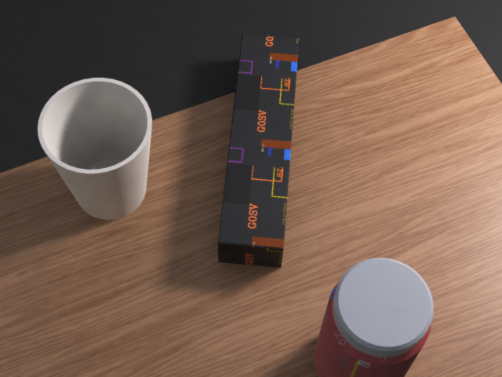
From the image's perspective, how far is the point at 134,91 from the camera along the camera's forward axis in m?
0.597

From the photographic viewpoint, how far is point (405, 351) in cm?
49.8

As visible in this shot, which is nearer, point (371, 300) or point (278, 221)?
point (371, 300)

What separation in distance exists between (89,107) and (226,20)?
178 mm

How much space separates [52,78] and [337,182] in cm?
25.0

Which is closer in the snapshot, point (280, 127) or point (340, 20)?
point (280, 127)

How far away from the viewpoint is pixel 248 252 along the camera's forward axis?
0.615m

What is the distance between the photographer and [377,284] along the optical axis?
50.6 centimetres

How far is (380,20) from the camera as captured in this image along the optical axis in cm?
74.9

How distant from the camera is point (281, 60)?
0.682 m

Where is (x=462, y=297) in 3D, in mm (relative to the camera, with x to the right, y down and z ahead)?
(153, 79, 626)

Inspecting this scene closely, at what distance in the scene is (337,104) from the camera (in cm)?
70.5

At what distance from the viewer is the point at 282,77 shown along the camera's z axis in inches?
26.55

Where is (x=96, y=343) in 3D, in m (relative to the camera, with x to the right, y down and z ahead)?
(-0.108, 0.108, 0.604)

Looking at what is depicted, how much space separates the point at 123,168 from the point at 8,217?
0.128m

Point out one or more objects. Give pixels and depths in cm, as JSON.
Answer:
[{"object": "cup", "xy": [100, 140], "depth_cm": 65.2}, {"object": "box", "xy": [259, 152], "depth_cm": 64.1}]

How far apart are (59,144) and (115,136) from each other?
4.9 cm

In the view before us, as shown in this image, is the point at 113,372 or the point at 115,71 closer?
the point at 113,372
